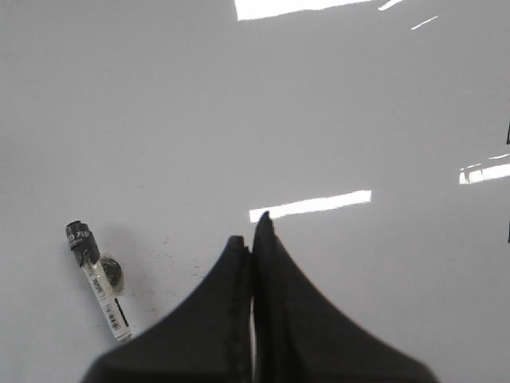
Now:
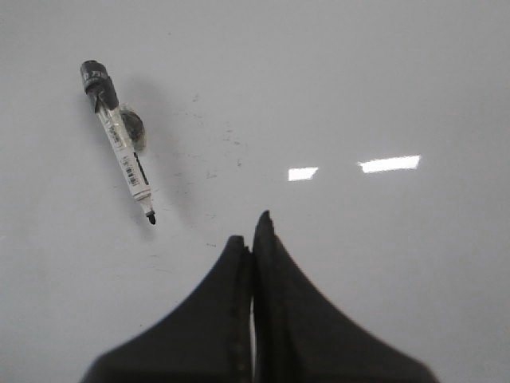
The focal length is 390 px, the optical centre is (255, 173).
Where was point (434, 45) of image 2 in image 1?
[357, 184]
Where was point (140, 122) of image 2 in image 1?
[119, 267]
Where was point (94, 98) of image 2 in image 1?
[79, 257]
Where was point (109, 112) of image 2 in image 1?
[93, 266]
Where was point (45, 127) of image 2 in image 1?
[31, 276]
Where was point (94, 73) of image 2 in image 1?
[79, 233]
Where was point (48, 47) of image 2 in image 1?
[33, 204]
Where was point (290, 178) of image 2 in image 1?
hidden
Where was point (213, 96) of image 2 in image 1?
[181, 237]
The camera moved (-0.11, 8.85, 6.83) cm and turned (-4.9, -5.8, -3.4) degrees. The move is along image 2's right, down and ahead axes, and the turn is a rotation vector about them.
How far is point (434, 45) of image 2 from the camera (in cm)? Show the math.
Same point in image 1: (357, 184)
Lens distortion: small
With the camera's turn undone = (357, 184) rotated by (4.9, 5.8, 3.4) degrees = (401, 158)
Parallax in y = 158 - 45 = 113 px
Pixels from centre = 158 - 173 = -15 px
Depth = (focal length * move down - pixels from centre * move ahead) / parallax = (390 * 8.85 - (-15) * 6.83) / 113 = (3451.5 - (-102.45)) / 113 = 3553.95 / 113 = 31.5 cm
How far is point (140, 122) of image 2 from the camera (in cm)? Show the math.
Same point in image 1: (119, 267)
Lens distortion: small
With the camera's turn undone = (119, 267) rotated by (4.9, 5.8, 3.4) degrees = (160, 223)
Parallax in y = 223 - 122 = 101 px
Pixels from centre = 223 - 173 = 50 px
Depth = (focal length * move down - pixels from centre * move ahead) / parallax = (390 * 8.85 - 50 * 6.83) / 101 = (3451.5 - 341.5) / 101 = 3110 / 101 = 30.8 cm
